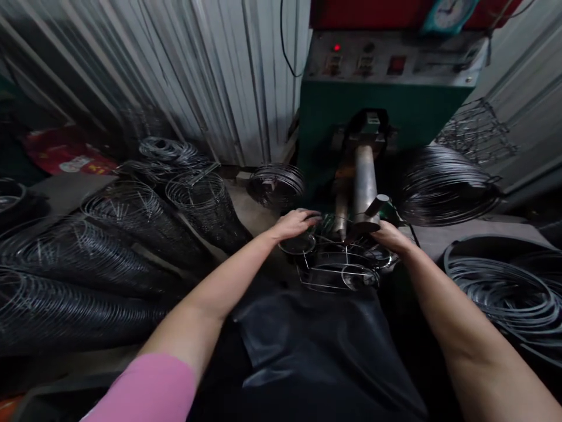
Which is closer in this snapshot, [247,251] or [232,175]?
[247,251]

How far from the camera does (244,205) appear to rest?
1377mm

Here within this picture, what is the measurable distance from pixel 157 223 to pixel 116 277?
0.263 metres

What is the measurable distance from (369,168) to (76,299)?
2.798 feet

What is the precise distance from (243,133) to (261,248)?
1148 millimetres

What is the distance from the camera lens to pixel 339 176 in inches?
23.50

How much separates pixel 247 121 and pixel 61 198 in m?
1.133

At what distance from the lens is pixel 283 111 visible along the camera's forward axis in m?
1.029

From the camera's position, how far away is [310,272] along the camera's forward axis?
996 mm

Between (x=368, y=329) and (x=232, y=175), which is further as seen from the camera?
(x=232, y=175)

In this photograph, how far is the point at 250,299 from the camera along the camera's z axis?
451 millimetres

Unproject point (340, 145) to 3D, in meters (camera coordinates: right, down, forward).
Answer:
(0.152, -0.220, 0.477)

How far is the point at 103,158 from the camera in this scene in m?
1.287

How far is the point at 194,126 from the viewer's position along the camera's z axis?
4.007 feet

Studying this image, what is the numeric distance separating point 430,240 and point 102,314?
1084mm

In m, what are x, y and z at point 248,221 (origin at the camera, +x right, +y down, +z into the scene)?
(-0.244, 0.106, 1.405)

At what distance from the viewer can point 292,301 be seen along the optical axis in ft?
1.507

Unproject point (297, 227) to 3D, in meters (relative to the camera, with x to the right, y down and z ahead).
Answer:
(0.033, 0.044, 0.368)

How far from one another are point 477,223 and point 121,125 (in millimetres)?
1967

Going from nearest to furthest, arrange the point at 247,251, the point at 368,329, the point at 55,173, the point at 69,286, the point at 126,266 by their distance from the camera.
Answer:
the point at 247,251 < the point at 368,329 < the point at 69,286 < the point at 126,266 < the point at 55,173

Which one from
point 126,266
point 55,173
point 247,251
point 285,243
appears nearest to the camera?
point 247,251

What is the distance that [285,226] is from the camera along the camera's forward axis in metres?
0.367

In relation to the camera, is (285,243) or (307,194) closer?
(307,194)
